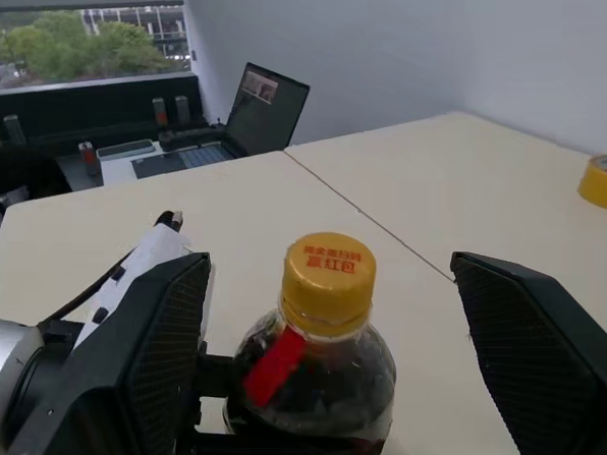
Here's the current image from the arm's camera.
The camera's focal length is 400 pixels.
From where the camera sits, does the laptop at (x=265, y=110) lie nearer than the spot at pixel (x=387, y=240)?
No.
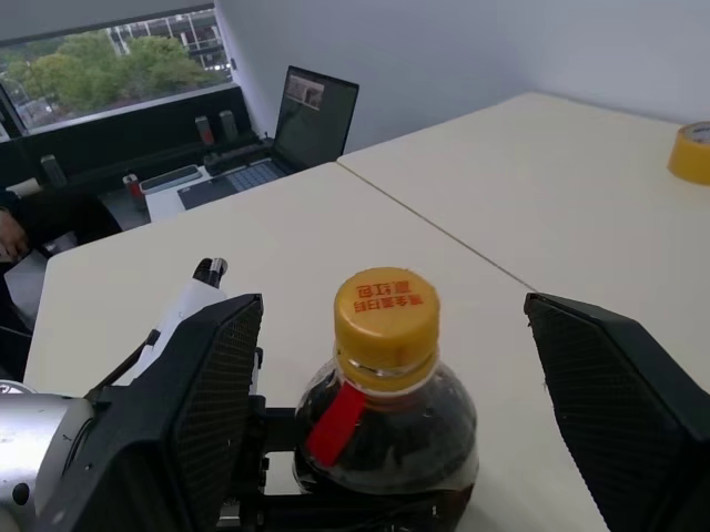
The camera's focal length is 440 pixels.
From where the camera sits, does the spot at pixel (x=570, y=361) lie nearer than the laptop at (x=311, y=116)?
Yes.
